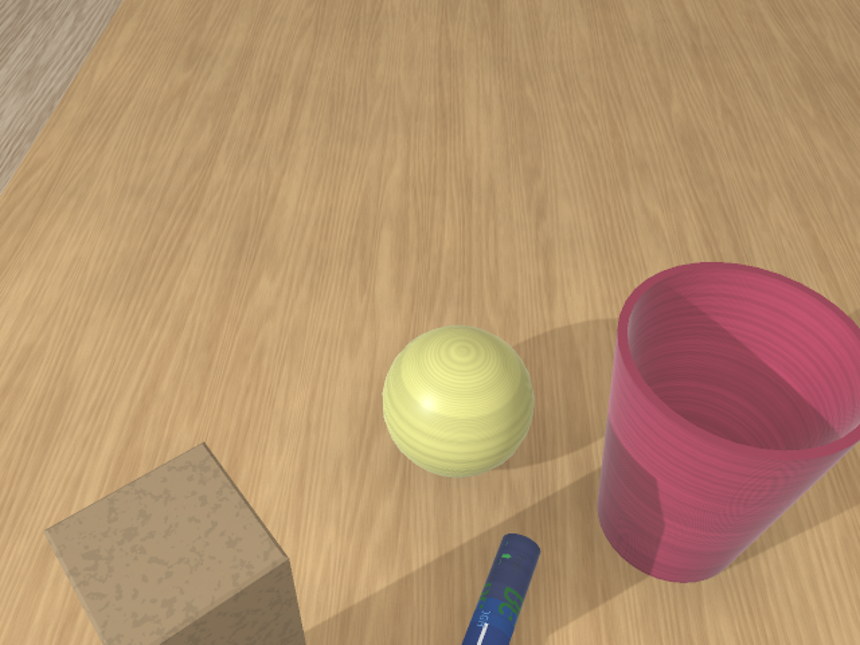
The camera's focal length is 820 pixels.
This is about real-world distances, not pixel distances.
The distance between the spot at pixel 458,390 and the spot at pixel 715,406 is 9.7 centimeters.
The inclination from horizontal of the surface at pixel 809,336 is 83°.
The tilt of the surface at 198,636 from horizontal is 90°.
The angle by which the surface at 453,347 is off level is 8°.
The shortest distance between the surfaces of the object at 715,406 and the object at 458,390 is 2.7 centimeters.
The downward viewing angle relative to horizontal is 47°.
